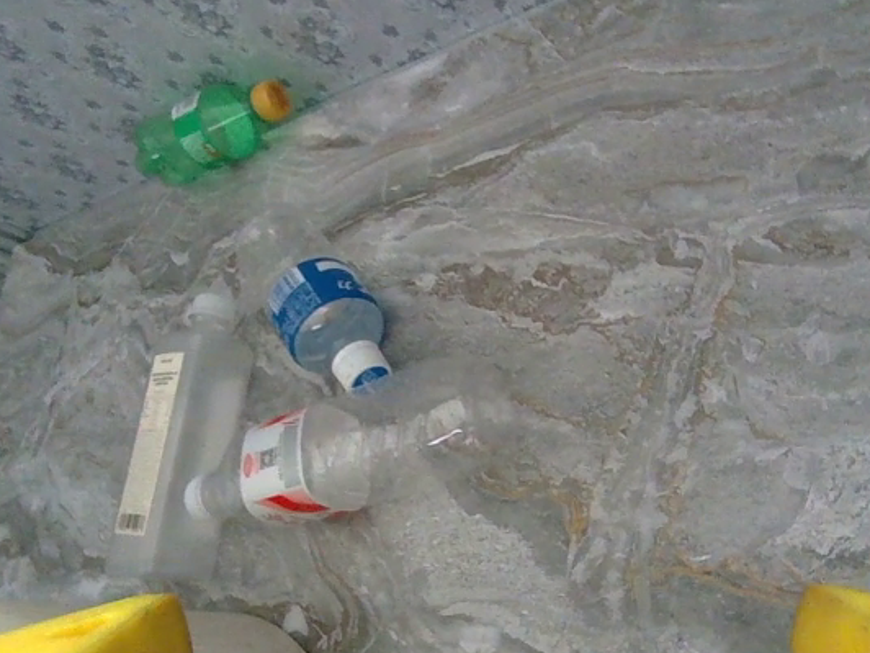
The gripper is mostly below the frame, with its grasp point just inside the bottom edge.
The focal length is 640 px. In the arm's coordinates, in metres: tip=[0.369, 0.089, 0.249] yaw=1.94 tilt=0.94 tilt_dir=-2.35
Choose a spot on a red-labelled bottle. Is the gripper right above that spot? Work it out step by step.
Red-labelled bottle: pixel (311, 465)
Going straight down, the gripper lands at: (745, 629)
Error right in the image ≈ -0.201 m
Error up in the image ≈ 0.087 m
Image right, in the arm's axes = (cos(yaw), sin(yaw)) = (cos(1.94), sin(1.94)) = (-0.361, 0.933)
Image up, in the arm's axes = (-sin(yaw), cos(yaw)) = (-0.933, -0.361)
Move = error right · image right + error up · image up = -0.201 · (-0.361, 0.933) + 0.087 · (-0.933, -0.361) = (-0.009, -0.219) m
Target = tip + move = (0.369, 0.089) + (-0.009, -0.219) = (0.360, -0.130) m
Distance to move = √((-0.009)² + (-0.219)²) = 0.219 m
Lined up (within 0.02 m)? 0.219 ≥ 0.02, so no
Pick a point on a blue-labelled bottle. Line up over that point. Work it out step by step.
Blue-labelled bottle: pixel (327, 315)
Going straight down, the gripper lands at: (745, 629)
Error right in the image ≈ -0.199 m
Error up in the image ≈ 0.180 m
Image right, in the arm's axes = (cos(yaw), sin(yaw)) = (cos(1.94), sin(1.94)) = (-0.361, 0.933)
Image up, in the arm's axes = (-sin(yaw), cos(yaw)) = (-0.933, -0.361)
Move = error right · image right + error up · image up = -0.199 · (-0.361, 0.933) + 0.180 · (-0.933, -0.361) = (-0.096, -0.251) m
Target = tip + move = (0.369, 0.089) + (-0.096, -0.251) = (0.273, -0.162) m
Distance to move = √((-0.096)² + (-0.251)²) = 0.269 m
Lined up already (within 0.02 m)? 0.269 ≥ 0.02, so no
